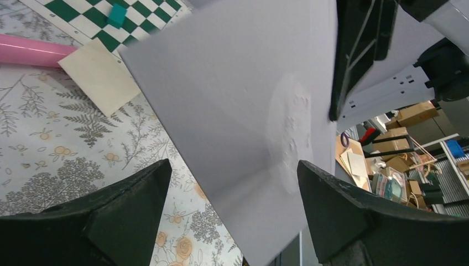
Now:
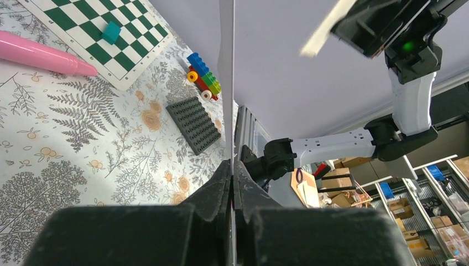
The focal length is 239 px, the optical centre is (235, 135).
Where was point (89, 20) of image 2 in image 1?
[93, 6]
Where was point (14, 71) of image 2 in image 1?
[20, 73]
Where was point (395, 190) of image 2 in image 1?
[466, 148]
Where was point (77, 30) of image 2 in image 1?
[80, 20]
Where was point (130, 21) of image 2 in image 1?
[138, 0]
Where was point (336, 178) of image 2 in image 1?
[391, 140]
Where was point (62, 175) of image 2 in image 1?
[78, 172]
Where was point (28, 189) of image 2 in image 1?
[46, 189]
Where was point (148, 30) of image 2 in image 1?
[158, 5]
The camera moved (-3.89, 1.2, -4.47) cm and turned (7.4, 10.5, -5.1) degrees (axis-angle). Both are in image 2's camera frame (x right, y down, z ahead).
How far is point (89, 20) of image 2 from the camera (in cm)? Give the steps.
Same point in image 1: (93, 6)
Lens distortion: small
Corrected for the turn = (93, 6) rotated by (-7.4, -10.5, 5.1) degrees = (51, 15)
Disparity in x = 51 - 89 = -38 px
Pixels from centre = 51 - 235 = -184 px
Depth = (focal length × move right - pixels from centre × move ahead) / disparity = (239 × (-3.89) - (-184) × (-4.47)) / (-38) = (-929.71 - 822.48) / (-38) = -1752.19 / (-38) = 46.1 cm
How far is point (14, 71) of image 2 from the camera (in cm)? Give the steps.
Same point in image 1: (20, 73)
Lens distortion: small
Corrected for the turn = (20, 73) rotated by (-7.4, -10.5, 5.1) degrees = (-59, 72)
Disparity in x = -59 - 14 = -73 px
Pixels from centre = -59 - 235 = -294 px
Depth = (focal length × move right - pixels from centre × move ahead) / disparity = (239 × (-3.89) - (-294) × (-4.47)) / (-73) = (-929.71 - 1314.18) / (-73) = -2243.89 / (-73) = 30.7 cm
